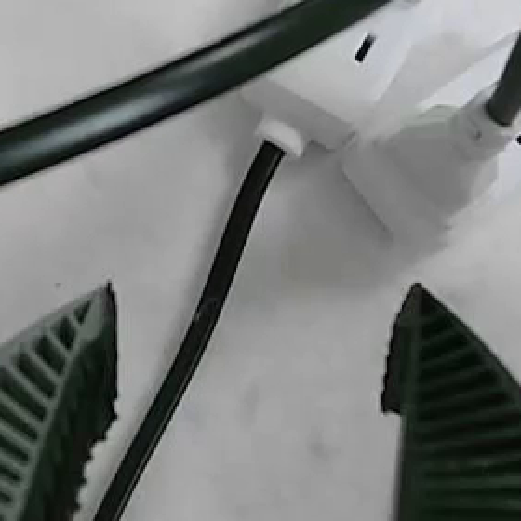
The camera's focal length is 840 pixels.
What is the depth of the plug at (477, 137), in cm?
18.1
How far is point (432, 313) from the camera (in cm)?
12.0
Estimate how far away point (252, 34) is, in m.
0.10
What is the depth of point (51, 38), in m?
0.21
